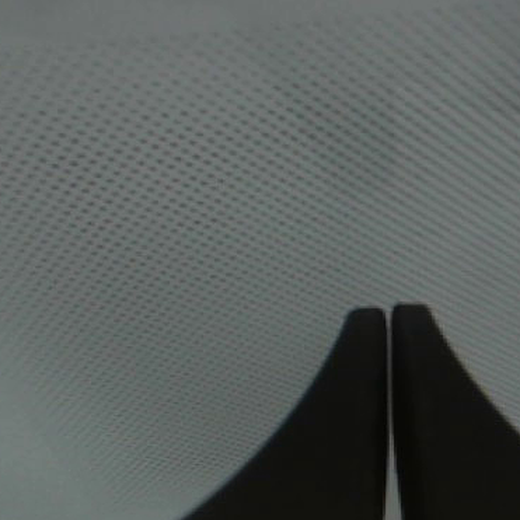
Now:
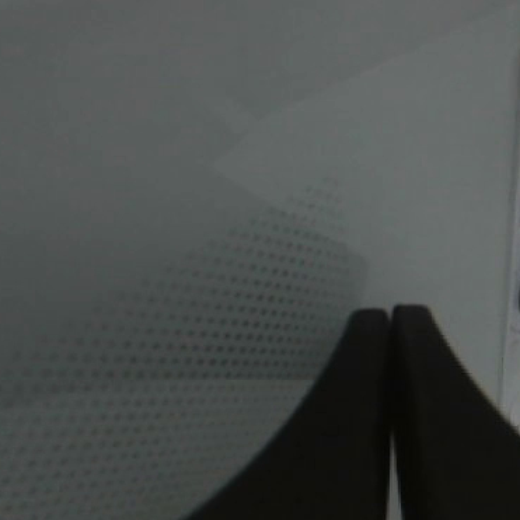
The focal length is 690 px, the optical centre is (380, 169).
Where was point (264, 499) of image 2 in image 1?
on the gripper
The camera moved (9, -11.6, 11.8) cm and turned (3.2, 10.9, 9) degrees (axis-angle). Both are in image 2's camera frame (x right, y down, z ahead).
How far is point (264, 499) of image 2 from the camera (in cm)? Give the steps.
In image 1: it moves with the camera, so can't triangulate
Depth ≈ 6.7 cm
